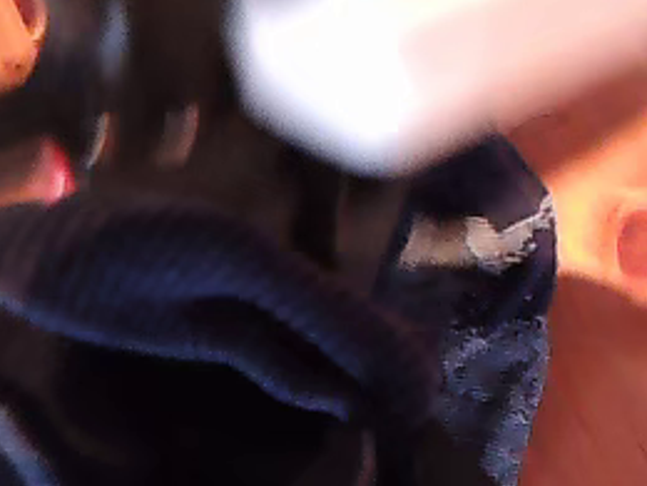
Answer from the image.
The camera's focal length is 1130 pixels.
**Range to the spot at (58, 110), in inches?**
Roughly 7.0 in from the viewpoint.

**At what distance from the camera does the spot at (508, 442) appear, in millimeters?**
Its depth is about 241 mm.

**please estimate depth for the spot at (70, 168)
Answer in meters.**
It's roughly 0.175 m from the lens.

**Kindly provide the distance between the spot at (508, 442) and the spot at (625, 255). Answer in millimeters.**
Estimated: 53 mm.

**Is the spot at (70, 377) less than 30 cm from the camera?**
yes

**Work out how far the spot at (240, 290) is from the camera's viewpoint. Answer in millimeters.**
It's roughly 133 mm from the lens.

